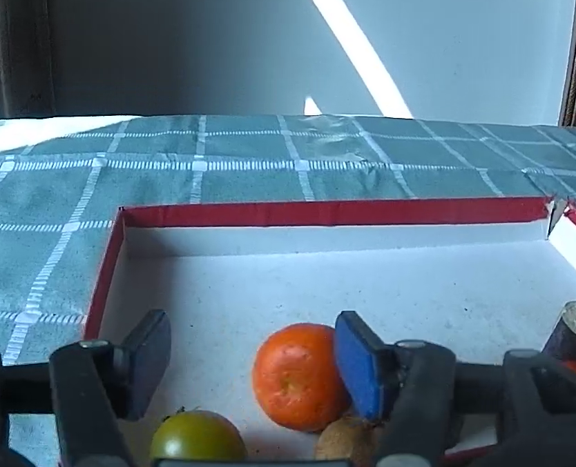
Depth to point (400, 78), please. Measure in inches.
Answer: 42.9 inches.
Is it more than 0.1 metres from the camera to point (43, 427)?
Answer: Yep.
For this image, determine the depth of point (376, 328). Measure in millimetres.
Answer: 275 millimetres.
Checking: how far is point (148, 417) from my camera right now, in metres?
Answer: 0.210 metres.
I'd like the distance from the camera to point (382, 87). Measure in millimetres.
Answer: 1107 millimetres.
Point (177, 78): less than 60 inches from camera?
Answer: Yep.
